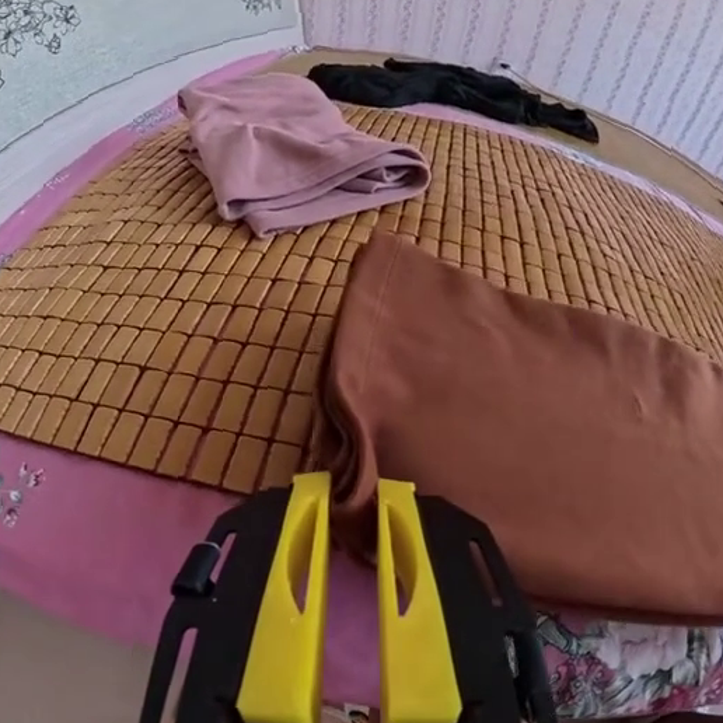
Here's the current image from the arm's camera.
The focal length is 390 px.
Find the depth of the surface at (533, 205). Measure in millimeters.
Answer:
Depth: 524 mm.
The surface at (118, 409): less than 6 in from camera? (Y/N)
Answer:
N
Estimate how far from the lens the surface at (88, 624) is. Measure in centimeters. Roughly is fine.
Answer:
Somewhere near 17 cm.
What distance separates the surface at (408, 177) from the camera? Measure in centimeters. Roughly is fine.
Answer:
47 cm.
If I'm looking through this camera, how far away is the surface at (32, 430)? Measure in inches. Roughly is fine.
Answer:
It's about 9 in away.
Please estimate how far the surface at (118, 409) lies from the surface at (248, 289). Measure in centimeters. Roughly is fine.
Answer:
It's about 15 cm.
